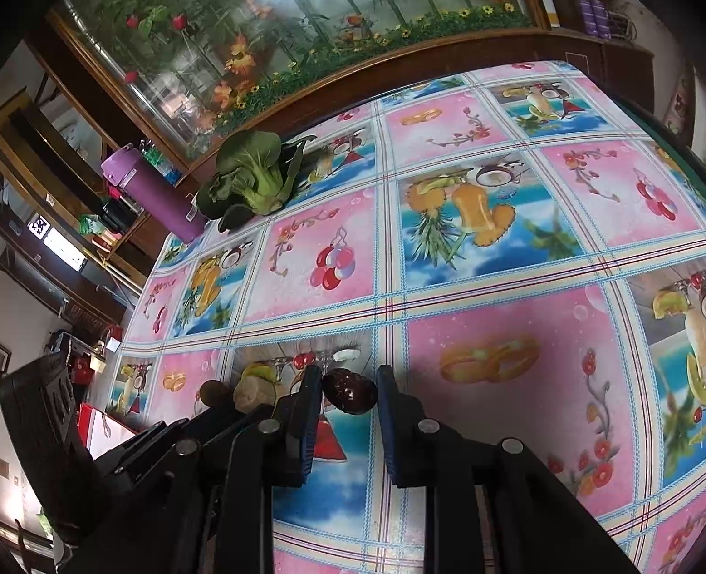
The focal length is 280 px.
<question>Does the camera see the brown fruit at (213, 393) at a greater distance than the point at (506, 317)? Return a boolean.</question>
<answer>True</answer>
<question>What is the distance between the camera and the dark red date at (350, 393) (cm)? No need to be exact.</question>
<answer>The distance from the camera to the dark red date at (350, 393) is 11cm.</answer>
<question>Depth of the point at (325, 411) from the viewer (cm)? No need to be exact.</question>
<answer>The range from the camera to the point at (325, 411) is 15cm.</answer>
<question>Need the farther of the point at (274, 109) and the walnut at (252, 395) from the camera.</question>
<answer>Between the point at (274, 109) and the walnut at (252, 395), the object deeper in the scene is the point at (274, 109).</answer>
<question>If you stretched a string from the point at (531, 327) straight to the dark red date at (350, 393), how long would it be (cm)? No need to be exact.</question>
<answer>Between the point at (531, 327) and the dark red date at (350, 393), the distance is 10cm.</answer>
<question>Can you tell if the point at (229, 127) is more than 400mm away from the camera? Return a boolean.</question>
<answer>True</answer>
